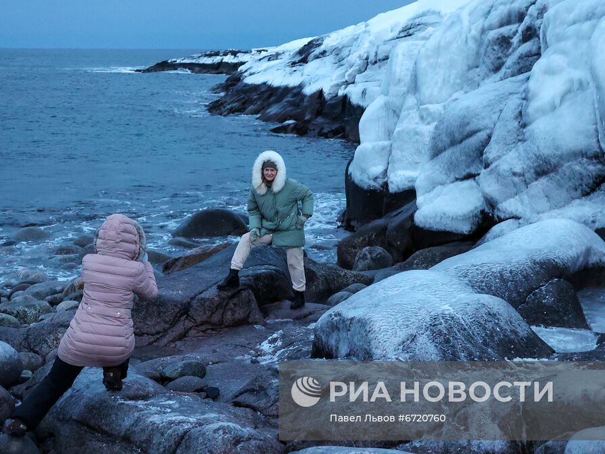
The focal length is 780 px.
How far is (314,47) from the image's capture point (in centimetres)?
4348

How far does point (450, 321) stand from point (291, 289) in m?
3.52

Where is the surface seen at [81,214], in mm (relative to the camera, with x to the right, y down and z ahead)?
(-4886, -270, 17143)

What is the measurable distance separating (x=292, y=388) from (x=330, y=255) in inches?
315

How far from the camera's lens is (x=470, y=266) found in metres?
7.05

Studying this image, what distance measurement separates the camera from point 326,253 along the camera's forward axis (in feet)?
44.5

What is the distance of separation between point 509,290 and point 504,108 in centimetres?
423

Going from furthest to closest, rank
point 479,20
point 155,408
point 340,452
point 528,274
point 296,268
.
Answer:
point 479,20
point 296,268
point 528,274
point 155,408
point 340,452

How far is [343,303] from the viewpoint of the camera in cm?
647

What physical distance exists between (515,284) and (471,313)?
4.56 feet

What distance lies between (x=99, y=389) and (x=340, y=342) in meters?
1.83

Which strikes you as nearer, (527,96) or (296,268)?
(296,268)

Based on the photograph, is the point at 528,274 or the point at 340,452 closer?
the point at 340,452

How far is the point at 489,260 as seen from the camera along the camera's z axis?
722 centimetres

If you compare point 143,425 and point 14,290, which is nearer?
point 143,425

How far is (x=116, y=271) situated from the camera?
201 inches

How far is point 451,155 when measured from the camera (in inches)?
433

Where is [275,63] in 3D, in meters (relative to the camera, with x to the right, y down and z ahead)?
(-1.66, -10.15, 48.07)

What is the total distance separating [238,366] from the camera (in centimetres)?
685

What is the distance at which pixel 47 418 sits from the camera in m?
5.37

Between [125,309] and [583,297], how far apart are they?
14.6 ft

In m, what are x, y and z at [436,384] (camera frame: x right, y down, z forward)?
(0.85, 1.00, 5.06)

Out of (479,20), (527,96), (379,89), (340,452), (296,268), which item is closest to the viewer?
(340,452)
